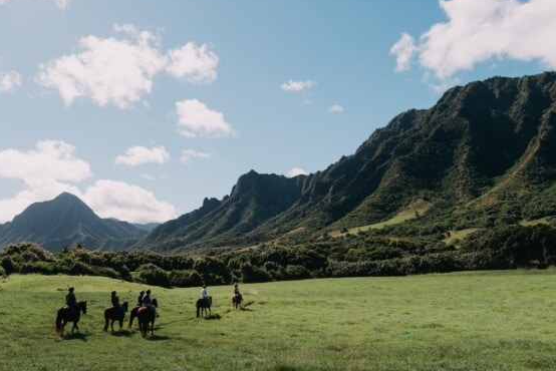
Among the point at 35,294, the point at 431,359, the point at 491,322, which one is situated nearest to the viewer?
the point at 431,359

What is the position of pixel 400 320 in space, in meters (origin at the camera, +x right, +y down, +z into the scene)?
(9.92, 10.95, 37.45)

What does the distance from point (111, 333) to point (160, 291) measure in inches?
1263

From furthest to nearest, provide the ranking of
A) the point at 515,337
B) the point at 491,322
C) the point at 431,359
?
1. the point at 491,322
2. the point at 515,337
3. the point at 431,359

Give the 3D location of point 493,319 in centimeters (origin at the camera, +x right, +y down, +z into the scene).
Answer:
(1737, 1081, 3774)

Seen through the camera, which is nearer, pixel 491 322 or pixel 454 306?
pixel 491 322

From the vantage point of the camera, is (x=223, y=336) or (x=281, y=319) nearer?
(x=223, y=336)

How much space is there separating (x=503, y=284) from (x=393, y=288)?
15310 millimetres

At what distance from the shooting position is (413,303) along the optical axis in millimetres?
50455

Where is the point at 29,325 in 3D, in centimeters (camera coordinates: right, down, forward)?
(-1713, 963, 3003)

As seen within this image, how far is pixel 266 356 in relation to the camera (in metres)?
22.3

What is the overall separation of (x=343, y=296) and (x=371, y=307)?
13790 millimetres

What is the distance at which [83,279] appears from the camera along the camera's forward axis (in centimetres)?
6581

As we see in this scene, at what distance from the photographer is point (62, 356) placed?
2179 cm

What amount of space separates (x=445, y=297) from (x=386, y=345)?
3333 cm

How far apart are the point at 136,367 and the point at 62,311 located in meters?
13.2

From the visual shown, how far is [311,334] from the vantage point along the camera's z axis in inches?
1200

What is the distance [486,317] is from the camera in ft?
128

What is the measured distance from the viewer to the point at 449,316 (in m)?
39.8

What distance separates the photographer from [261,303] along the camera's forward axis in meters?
50.7

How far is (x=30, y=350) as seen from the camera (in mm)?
23147

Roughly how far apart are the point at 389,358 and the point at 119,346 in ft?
49.1

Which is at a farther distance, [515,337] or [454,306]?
[454,306]
